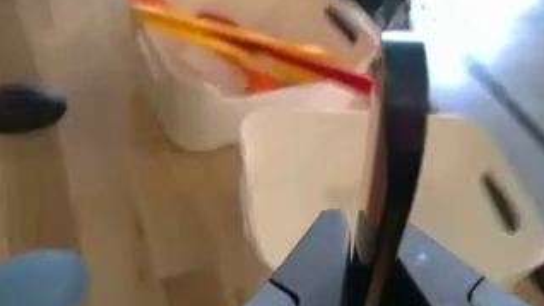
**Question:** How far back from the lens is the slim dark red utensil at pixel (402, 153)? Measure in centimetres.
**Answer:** 6.5 cm

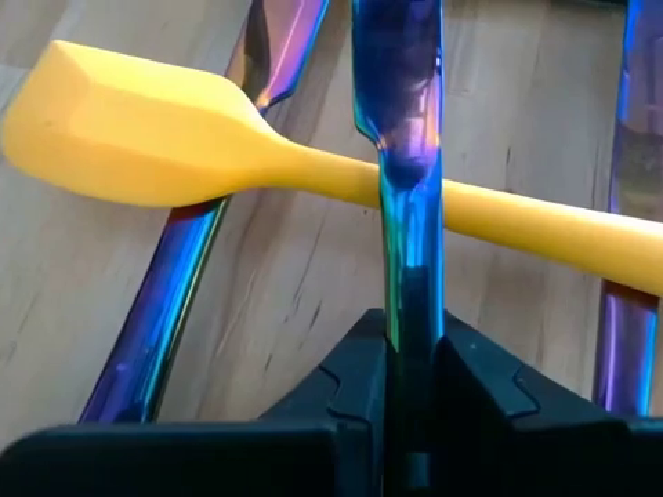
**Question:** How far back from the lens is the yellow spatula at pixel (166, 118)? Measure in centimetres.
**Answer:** 10.1 cm

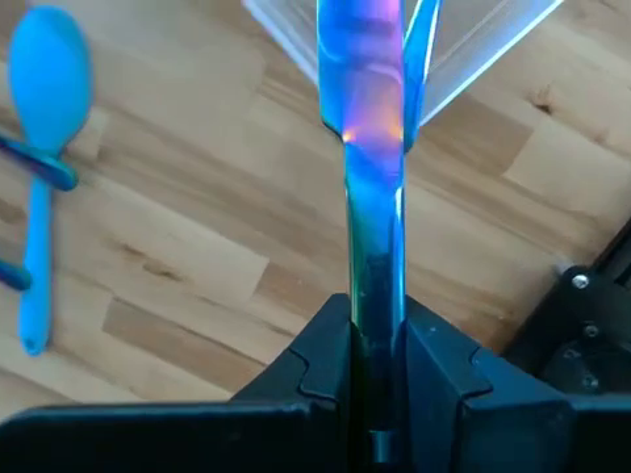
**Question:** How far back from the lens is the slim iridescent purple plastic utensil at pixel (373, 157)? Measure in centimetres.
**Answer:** 8.6 cm

